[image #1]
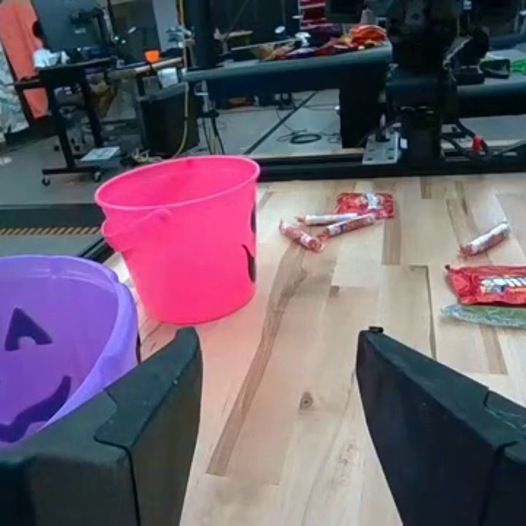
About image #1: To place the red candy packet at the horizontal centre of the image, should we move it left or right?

Left.

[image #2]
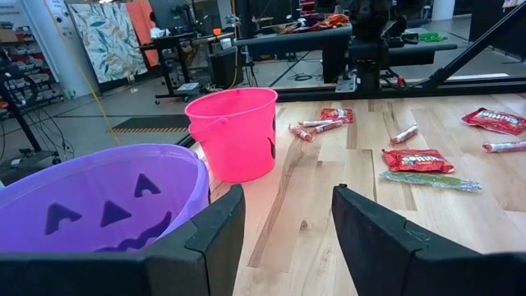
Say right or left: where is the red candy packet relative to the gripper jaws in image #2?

Right.

